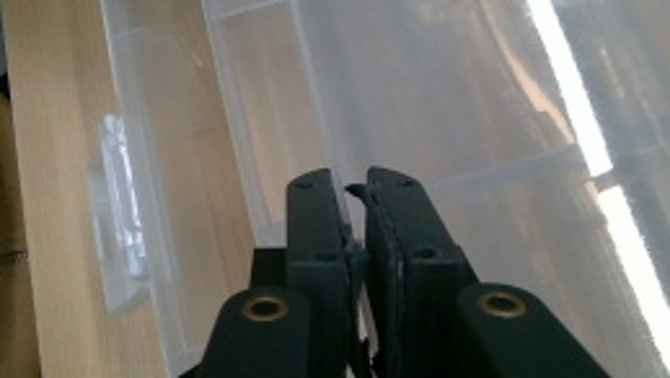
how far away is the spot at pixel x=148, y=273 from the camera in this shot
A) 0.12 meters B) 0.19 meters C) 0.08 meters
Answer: B
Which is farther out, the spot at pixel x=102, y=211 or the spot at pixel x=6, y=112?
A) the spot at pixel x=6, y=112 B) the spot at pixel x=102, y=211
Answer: A
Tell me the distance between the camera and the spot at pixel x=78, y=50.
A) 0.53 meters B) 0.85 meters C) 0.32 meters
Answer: C
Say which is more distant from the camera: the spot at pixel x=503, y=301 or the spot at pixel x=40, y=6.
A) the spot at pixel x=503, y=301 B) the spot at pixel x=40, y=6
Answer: B
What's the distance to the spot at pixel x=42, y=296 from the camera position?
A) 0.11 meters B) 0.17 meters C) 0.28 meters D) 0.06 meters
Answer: C
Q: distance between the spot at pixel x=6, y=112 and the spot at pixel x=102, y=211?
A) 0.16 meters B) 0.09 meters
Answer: A
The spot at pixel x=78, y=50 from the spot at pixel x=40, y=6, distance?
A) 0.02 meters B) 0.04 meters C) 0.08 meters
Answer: B
